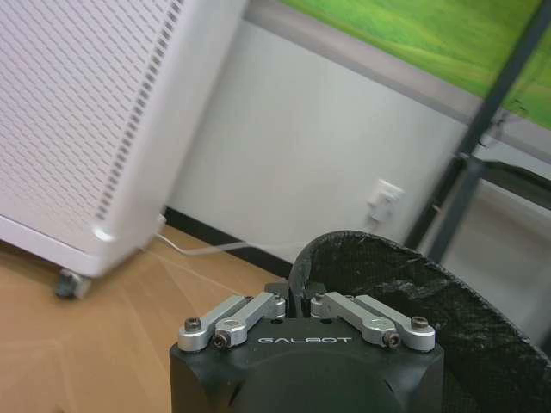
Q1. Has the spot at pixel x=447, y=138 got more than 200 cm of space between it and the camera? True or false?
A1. false

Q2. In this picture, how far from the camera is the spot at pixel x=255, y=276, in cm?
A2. 107.0 cm

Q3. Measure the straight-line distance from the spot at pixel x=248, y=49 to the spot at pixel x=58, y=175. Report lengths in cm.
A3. 68.5 cm

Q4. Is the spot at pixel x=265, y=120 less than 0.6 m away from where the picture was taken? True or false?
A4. false

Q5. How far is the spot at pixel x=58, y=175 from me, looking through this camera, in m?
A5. 0.572 m

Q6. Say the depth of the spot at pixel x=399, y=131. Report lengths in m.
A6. 1.045 m

